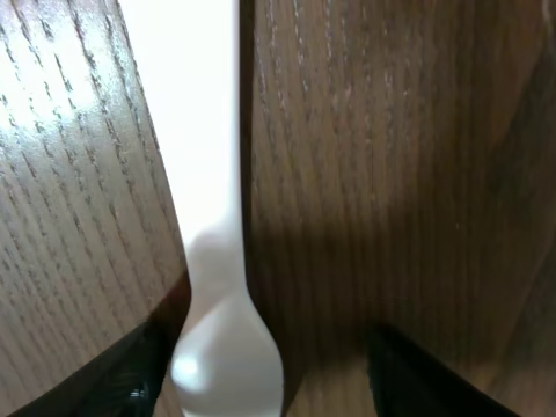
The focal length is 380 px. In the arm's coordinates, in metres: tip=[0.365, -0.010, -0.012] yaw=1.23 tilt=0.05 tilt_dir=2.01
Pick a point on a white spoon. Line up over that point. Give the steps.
White spoon: at (183, 30)
Going straight down, the gripper lands at: (258, 342)
Offset right in the image ≈ -0.013 m
Offset up in the image ≈ 0.071 m
Image right, in the arm's axes = (cos(yaw), sin(yaw)) = (cos(1.23), sin(1.23)) = (0.334, 0.942)
Image up, in the arm's axes = (-sin(yaw), cos(yaw)) = (-0.942, 0.334)
Move = offset right * image right + offset up * image up = -0.013 * (0.334, 0.942) + 0.071 * (-0.942, 0.334) = (-0.071, 0.011) m
Target = tip + move = (0.365, -0.010) + (-0.071, 0.011) = (0.294, 0.001) m
Distance to move = sqrt((-0.071)^2 + 0.011^2) = 0.072 m
Lined up to begin with (within 0.02 m)? 0.072 >= 0.02, so no
